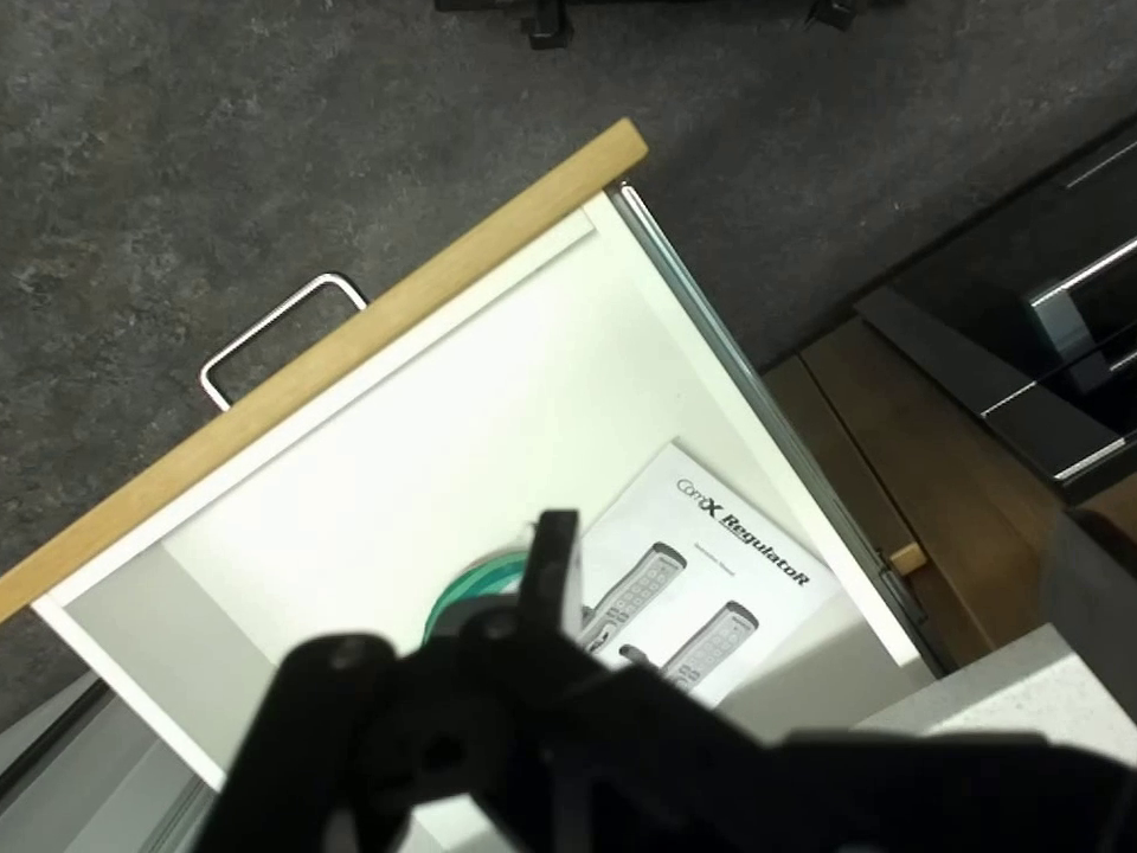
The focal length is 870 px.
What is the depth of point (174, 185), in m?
1.264
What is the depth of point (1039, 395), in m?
0.608
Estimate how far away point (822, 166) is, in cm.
120.8
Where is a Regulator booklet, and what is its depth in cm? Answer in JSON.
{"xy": [700, 582], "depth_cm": 56.3}
